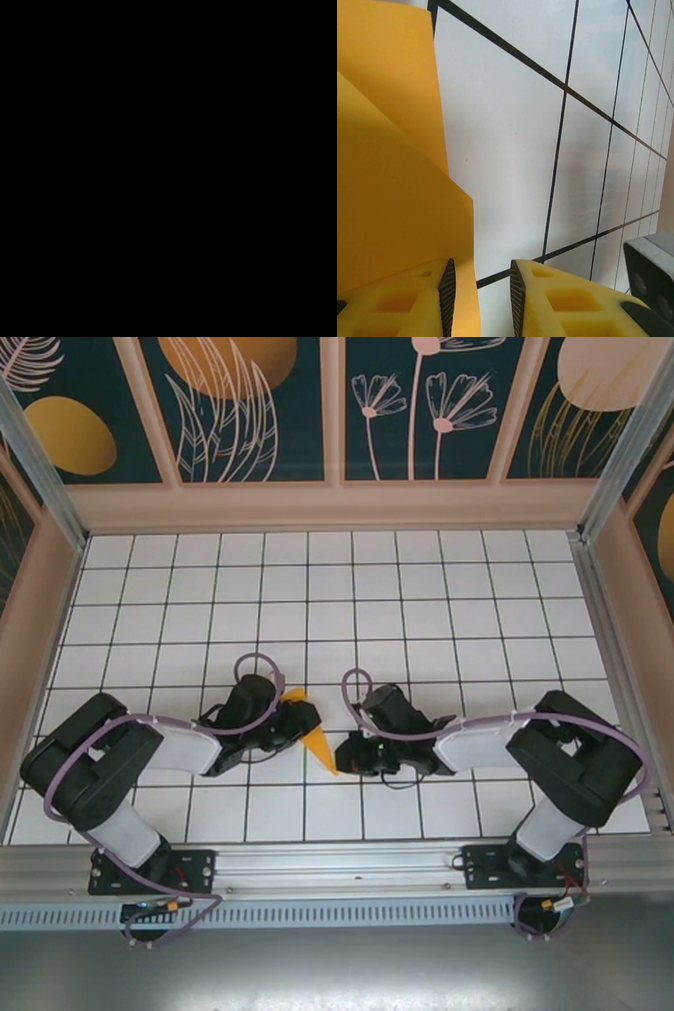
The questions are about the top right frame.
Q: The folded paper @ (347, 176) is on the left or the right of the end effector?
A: Should be left.
